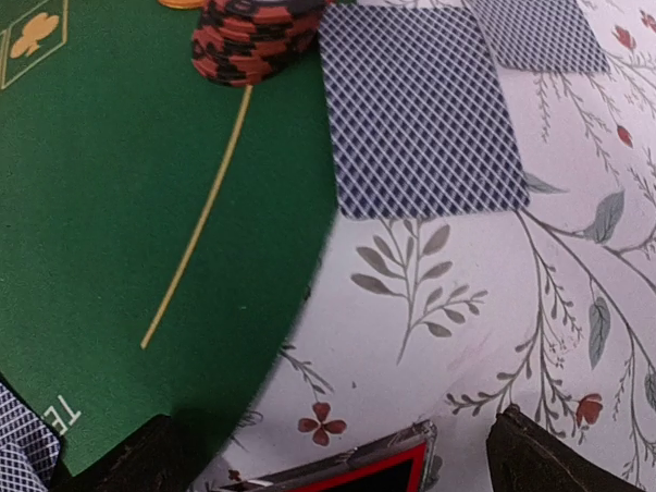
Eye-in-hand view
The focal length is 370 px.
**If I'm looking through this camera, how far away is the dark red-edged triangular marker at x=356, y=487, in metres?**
0.085 m

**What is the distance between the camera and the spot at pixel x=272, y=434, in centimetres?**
9.5 cm

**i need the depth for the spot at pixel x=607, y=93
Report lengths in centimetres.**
11.4 cm

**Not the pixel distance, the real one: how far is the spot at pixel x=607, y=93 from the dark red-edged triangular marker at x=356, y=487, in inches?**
6.7 in

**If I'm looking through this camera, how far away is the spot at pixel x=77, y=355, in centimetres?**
9.8 cm

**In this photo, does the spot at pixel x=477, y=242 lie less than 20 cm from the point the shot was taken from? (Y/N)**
Y

